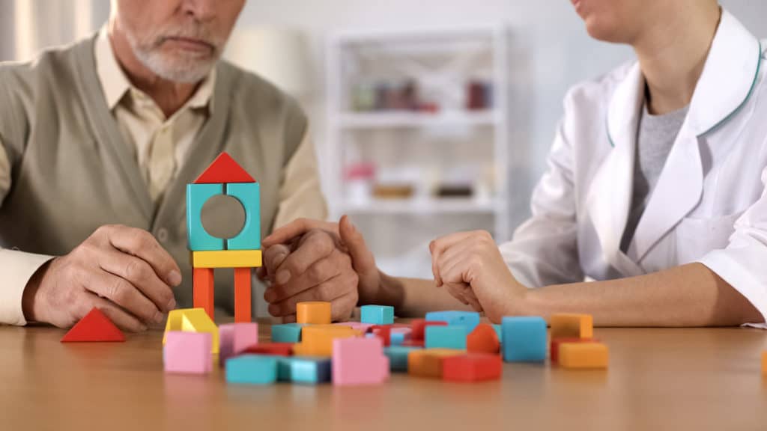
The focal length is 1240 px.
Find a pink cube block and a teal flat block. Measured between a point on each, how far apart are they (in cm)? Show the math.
Pink cube block: at (359, 361), depth ≈ 85.5 cm
Teal flat block: at (195, 220), depth ≈ 109.1 cm
Difference across the image ≈ 17.7 cm
Depth difference = 109.1 - 85.5 = 23.6 cm
Distance = sqrt(difference across the image^2 + depth difference^2) = sqrt(17.7^2 + 23.6^2) = 29.5 cm
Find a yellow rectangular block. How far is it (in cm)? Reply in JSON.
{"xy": [227, 258], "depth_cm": 109.5}
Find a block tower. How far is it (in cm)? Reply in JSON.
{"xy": [222, 248], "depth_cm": 110.1}
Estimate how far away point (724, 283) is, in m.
1.183
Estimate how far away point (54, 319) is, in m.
1.182
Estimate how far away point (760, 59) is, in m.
1.372
